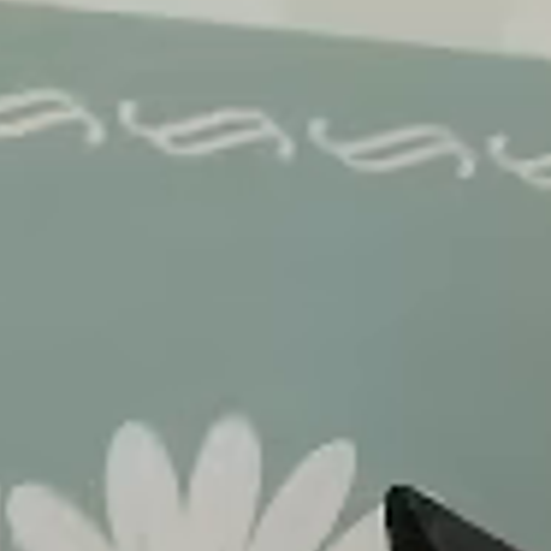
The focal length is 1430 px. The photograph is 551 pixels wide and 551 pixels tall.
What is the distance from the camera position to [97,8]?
0.246 m

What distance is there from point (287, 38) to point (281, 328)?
0.054 m

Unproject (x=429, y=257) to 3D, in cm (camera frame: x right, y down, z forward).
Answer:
(2.9, -0.3, 27.1)

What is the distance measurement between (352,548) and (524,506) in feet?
0.119

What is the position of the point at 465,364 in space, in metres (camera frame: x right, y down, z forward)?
(0.037, 0.017, 0.278)

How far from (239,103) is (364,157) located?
0.084 ft

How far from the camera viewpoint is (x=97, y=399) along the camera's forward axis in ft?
0.864

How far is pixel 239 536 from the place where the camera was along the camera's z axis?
0.277 m

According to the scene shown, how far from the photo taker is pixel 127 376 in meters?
0.264

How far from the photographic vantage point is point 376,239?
268 mm

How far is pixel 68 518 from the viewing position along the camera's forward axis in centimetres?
26.8

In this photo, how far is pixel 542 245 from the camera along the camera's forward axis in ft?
0.903

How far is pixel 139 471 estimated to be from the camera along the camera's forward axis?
0.269 m

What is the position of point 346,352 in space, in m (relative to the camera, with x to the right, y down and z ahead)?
(0.014, 0.015, 0.272)

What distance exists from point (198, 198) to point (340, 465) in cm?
6.1

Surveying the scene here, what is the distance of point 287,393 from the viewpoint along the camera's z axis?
0.271 m

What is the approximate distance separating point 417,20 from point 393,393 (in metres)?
0.071
